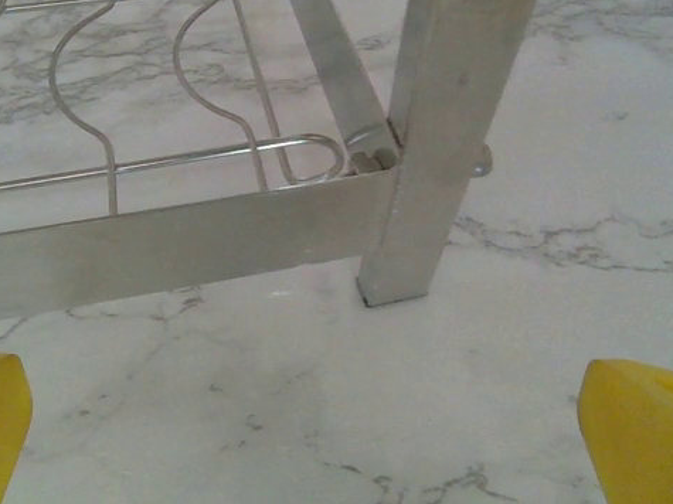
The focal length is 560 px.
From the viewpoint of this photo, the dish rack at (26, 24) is 25 centimeters away.
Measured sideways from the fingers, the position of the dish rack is 13 centimeters to the left.
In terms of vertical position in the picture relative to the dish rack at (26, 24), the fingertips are further down.
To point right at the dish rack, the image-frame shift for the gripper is up.
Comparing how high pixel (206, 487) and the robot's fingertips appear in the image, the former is lower.
